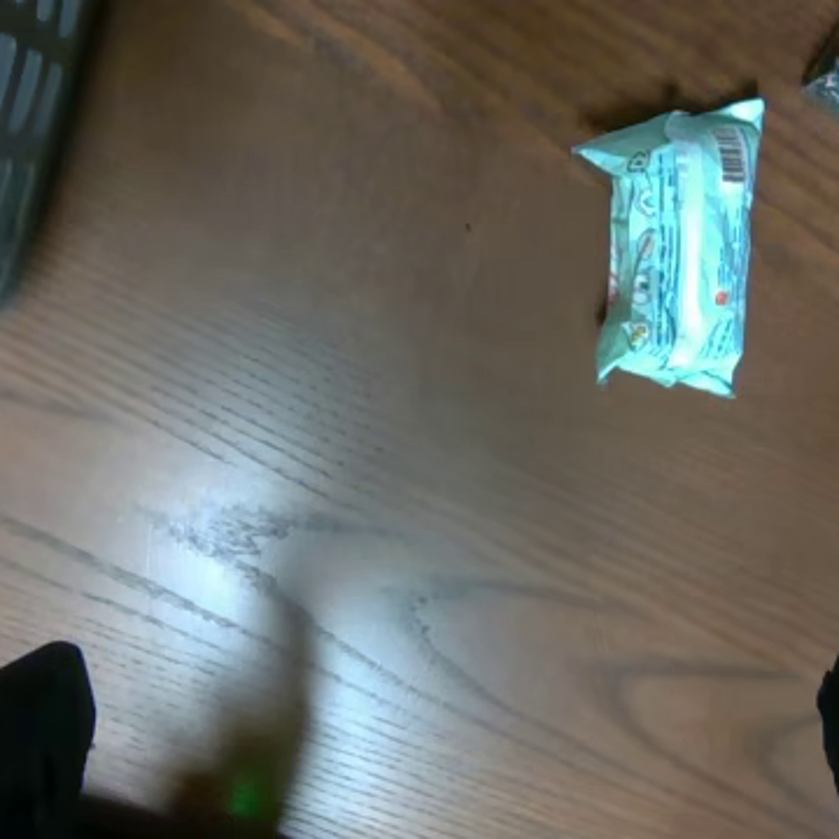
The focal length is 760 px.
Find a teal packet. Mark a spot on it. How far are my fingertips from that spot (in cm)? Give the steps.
Where the fingertips would meet: at (444, 689), depth ≈ 9.5 cm
Teal packet: at (674, 161), depth ≈ 30.1 cm
Forward = object depth - fingertip depth = 30.1 - 9.5 = 20.6 cm
Right of the fingertips ≈ 9.0 cm
Down from the fingertips ≈ -13.7 cm
Distance = sqrt(forward^2 + right^2 + down^2) = sqrt(20.6^2 + 9.0^2 + (-13.7)^2) = 26.3 cm
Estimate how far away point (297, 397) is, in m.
0.34
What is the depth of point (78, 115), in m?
0.31
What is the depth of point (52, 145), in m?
0.28
